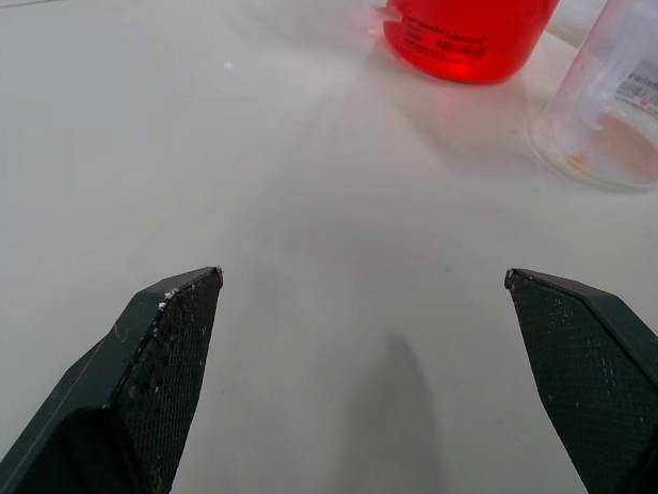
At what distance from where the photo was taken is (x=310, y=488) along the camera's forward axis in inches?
3.61

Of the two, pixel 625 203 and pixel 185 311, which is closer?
pixel 185 311

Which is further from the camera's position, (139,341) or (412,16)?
(412,16)

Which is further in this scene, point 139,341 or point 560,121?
point 560,121

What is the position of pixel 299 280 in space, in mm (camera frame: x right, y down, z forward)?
(-9, 10, 126)

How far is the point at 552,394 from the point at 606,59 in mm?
146

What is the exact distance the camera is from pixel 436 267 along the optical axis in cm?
13.5

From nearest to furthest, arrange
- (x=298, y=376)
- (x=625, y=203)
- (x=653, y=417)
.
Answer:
(x=653, y=417) < (x=298, y=376) < (x=625, y=203)

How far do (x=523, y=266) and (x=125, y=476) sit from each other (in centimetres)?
12.6

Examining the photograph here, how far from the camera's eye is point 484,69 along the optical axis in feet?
0.668

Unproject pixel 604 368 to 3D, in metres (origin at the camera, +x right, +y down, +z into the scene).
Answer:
(0.044, 0.019, 0.066)

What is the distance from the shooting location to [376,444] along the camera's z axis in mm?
101

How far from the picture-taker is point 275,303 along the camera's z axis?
0.119 meters

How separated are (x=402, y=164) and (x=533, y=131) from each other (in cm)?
7.5

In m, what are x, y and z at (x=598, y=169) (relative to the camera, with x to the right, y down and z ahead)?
(0.116, -0.033, 0.179)

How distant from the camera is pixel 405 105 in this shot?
0.197 metres

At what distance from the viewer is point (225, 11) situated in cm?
23.1

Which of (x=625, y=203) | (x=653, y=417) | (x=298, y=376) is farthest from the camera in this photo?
(x=625, y=203)

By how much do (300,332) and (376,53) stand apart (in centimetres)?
17.0

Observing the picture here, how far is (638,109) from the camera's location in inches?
6.70

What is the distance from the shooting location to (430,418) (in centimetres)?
10.5

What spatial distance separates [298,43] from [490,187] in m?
0.126

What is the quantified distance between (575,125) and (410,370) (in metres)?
0.143
